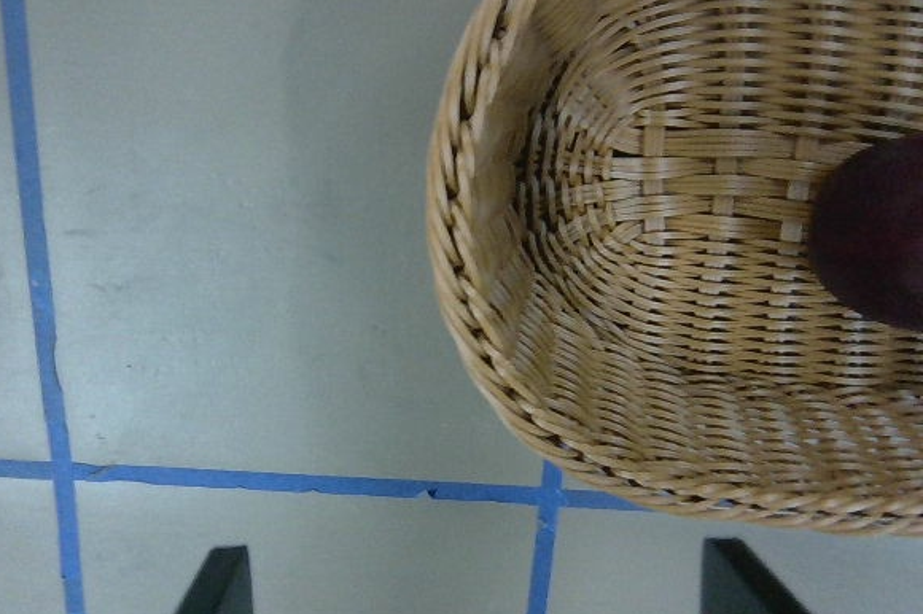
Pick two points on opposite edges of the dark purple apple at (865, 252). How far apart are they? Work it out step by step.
True size ~ 6.2 cm
Opposite edges: (865, 150), (865, 315)
Size in the image = 315 - 150 = 165 px
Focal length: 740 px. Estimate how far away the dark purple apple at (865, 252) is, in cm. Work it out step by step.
Distance from the camera = focal length * true size / size in the image = 740 * 6.2 / 165 = 27.8 cm
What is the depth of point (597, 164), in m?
0.304
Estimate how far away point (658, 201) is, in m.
0.305
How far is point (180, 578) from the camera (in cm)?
37.3
